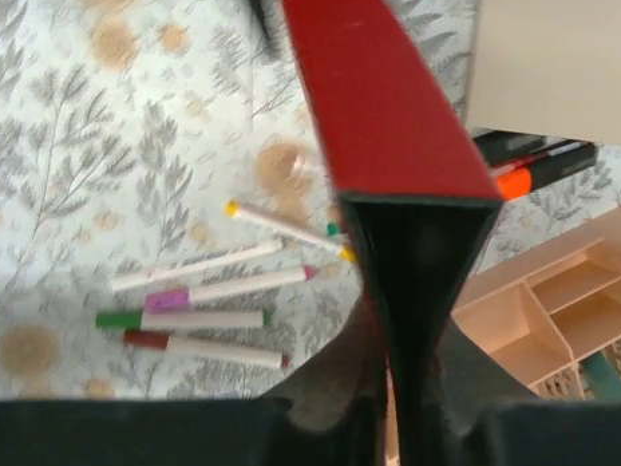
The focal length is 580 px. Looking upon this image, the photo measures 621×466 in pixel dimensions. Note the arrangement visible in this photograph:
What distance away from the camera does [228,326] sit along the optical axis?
45.8 centimetres

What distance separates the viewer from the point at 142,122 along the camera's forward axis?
0.423 m

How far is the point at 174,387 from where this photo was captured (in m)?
0.470

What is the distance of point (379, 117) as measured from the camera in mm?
76

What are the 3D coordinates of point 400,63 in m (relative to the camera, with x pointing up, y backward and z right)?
(0.026, -0.086, 0.014)

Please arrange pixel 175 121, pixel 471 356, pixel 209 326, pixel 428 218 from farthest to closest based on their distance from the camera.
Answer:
pixel 209 326
pixel 175 121
pixel 471 356
pixel 428 218

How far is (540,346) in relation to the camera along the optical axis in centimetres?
46.2

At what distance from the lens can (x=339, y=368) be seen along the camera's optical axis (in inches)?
3.54

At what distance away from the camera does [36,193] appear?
42.2 centimetres

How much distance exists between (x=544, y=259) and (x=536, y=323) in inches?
2.18

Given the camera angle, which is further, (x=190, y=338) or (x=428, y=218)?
(x=190, y=338)

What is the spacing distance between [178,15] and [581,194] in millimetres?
365

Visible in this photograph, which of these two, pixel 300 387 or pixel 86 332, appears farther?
pixel 86 332

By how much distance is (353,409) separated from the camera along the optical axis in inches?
2.83

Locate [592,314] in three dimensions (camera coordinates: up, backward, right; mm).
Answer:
(-69, -460, 238)

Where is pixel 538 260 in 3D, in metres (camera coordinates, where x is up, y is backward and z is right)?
(-0.024, -0.473, 0.195)

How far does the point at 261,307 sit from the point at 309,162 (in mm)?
119

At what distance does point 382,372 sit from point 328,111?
0.042 meters

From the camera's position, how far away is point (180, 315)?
45.1 centimetres

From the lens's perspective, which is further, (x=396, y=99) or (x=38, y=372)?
(x=38, y=372)

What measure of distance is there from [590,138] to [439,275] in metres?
0.470

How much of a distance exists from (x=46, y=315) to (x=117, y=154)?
0.407 feet

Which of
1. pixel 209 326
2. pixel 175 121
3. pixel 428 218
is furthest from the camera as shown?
pixel 209 326
